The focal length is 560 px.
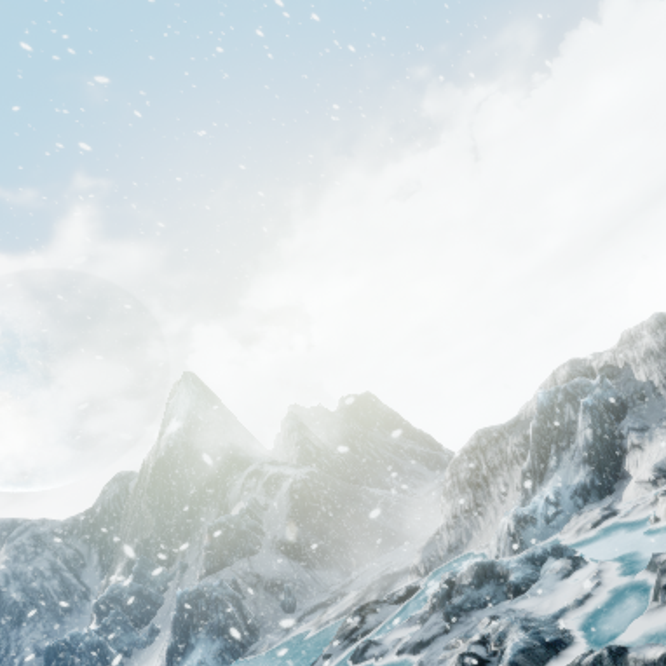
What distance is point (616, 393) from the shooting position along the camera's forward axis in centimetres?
2657

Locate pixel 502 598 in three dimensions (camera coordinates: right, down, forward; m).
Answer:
(5.36, 8.31, 17.51)

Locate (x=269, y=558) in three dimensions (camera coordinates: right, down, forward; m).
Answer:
(-5.49, 20.06, 50.92)

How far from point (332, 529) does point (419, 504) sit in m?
15.3

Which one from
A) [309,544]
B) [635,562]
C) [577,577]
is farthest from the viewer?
[309,544]

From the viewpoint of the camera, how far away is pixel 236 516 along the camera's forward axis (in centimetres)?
5543

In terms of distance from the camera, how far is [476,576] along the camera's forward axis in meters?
18.8

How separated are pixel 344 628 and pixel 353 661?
492 centimetres

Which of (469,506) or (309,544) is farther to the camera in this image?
(309,544)

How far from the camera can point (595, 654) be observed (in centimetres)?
1018

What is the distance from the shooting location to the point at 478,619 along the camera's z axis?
16862 mm

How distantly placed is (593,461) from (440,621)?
10.8m

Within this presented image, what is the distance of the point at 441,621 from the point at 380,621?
7809mm

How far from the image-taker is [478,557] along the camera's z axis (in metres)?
27.4

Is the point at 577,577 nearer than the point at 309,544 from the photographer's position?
Yes

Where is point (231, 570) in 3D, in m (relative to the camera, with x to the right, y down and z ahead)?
(-8.81, 20.95, 50.72)

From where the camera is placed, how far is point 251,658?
37.2 m

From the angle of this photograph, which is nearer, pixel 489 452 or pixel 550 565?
pixel 550 565

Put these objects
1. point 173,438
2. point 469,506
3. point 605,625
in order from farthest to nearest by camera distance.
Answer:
point 173,438 > point 469,506 > point 605,625

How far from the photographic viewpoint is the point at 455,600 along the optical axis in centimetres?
1863

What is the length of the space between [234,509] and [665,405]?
47.3 meters

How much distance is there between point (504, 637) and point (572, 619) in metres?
1.66

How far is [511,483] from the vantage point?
3086 cm
